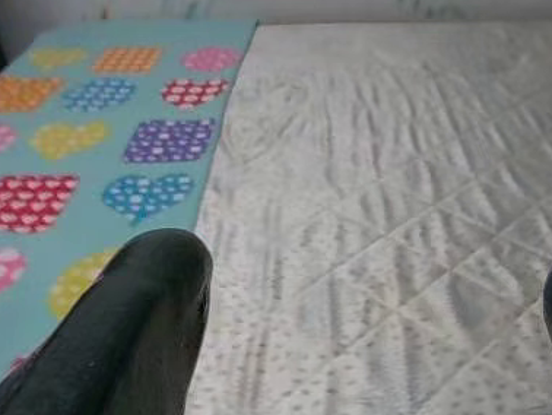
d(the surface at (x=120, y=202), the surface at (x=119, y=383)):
31.4 inches
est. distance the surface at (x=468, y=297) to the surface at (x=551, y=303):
21.9 inches
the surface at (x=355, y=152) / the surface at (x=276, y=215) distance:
7.7 inches
